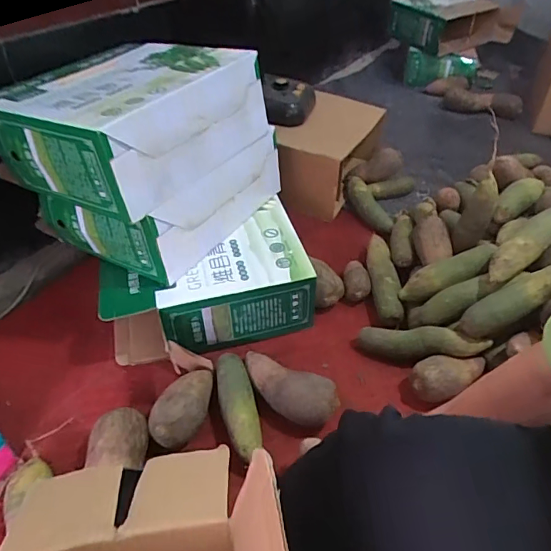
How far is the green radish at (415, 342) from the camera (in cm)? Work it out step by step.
Edges: (354, 343), (493, 343)
Real size ≈ 24.2 cm
Size in pixels = 493 − 354 = 139 px
Focal length ≈ 470 px
Distance = focal length × real size ÷ size in pixels = 470 × 24.2 ÷ 139 = 81.8 cm
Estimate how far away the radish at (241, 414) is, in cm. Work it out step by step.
Edges: (225, 352), (249, 461)
Real size ≈ 17.4 cm
Size in pixels = √((249 − 225)² + (461 − 352)²) = 112 px
Distance = focal length × real size ÷ size in pixels = 470 × 17.4 ÷ 112 = 73.0 cm
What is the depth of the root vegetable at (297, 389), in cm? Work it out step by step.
Edges: (247, 371), (339, 405)
Real size ≈ 15.6 cm
Size in pixels = √((339 − 247)² + (405 − 371)²) = 98 px
Distance = focal length × real size ÷ size in pixels = 470 × 15.6 ÷ 98 = 74.8 cm
